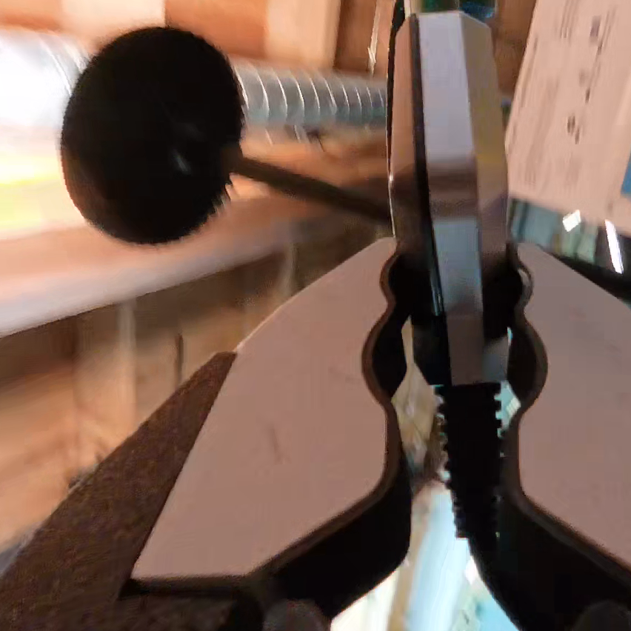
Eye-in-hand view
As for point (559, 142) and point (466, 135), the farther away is point (559, 142).
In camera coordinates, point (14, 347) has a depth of 2968 mm.
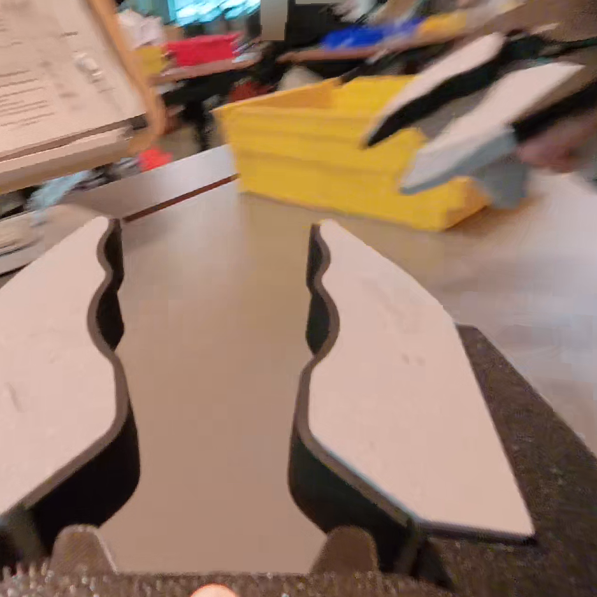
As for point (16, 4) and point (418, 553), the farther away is point (16, 4).
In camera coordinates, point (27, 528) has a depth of 59 mm.
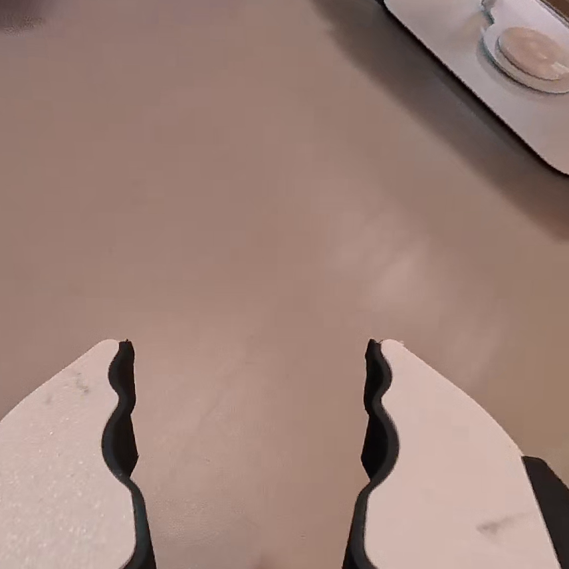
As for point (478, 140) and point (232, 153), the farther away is point (478, 140).
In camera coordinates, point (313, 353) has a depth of 266 mm.
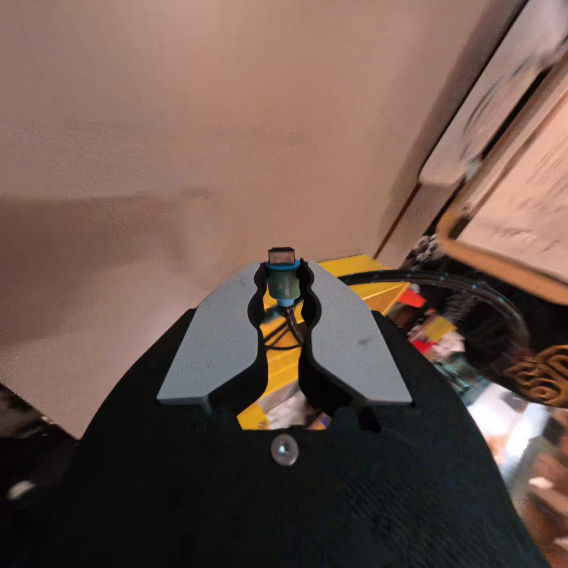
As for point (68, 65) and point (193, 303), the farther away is point (193, 303).
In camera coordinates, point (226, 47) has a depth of 161 mm.
